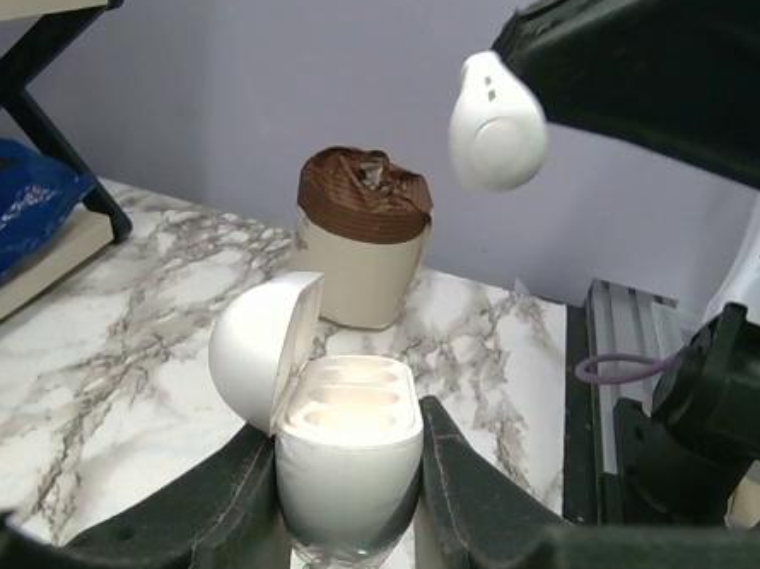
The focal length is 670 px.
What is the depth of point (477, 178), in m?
0.11
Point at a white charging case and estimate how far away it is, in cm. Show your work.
Position in the image: (342, 414)
Opposite edges: (265, 284), (394, 540)
Size in pixels = √((394 - 265)² + (540 - 284)²) = 287 px
Physical size ≈ 4.6 cm
Distance from the camera = focal length · physical size / size in pixels = 670 · 4.6 / 287 = 10.7 cm
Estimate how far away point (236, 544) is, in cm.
7.7
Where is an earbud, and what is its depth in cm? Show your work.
Position in the image: (499, 120)
Opposite edges: (497, 57), (497, 190)
Size in pixels = 190 - 57 = 133 px
Physical size ≈ 2.2 cm
Distance from the camera = focal length · physical size / size in pixels = 670 · 2.2 / 133 = 11.1 cm
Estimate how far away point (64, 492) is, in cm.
38.9
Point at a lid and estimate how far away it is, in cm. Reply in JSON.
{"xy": [263, 337], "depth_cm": 10.1}
